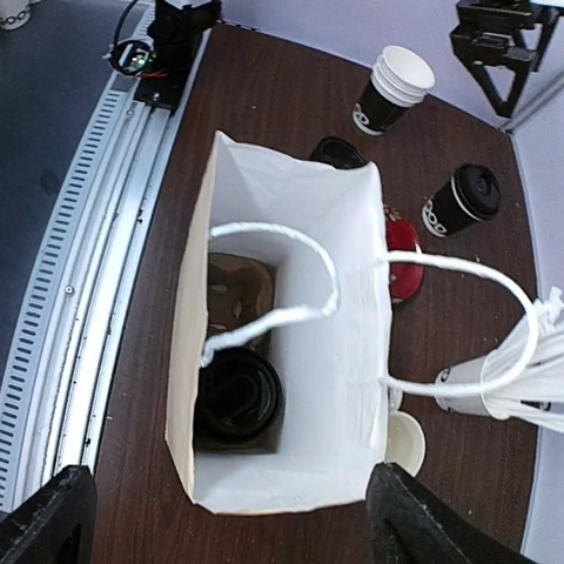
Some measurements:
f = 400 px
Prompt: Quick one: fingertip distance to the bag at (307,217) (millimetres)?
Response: 251 millimeters

